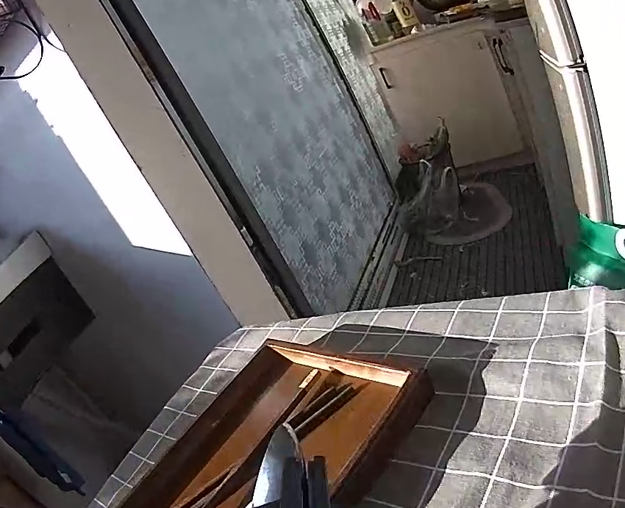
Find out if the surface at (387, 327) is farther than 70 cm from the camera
nope
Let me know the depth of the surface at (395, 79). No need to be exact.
Looks like 1.91 m.
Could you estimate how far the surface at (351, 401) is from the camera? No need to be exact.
The camera is 0.33 m from the surface at (351, 401).
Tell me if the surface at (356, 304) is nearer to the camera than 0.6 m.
nope
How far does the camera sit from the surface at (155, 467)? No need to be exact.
About 0.33 m.
